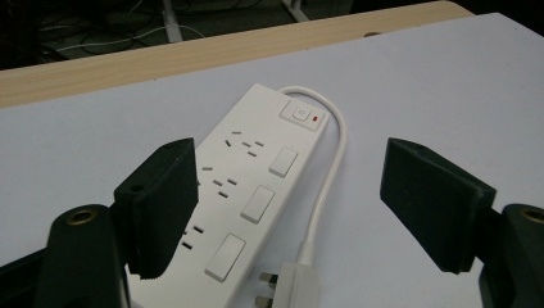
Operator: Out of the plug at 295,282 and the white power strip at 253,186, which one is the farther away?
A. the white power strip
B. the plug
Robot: A
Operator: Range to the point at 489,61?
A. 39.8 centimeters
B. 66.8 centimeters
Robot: A
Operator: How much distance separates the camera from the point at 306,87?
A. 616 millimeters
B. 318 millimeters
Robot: B
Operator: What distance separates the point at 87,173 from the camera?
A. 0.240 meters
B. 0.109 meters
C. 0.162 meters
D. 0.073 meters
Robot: A
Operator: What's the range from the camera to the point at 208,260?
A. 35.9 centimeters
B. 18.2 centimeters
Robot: B
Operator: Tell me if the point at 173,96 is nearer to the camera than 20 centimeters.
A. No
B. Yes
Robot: A
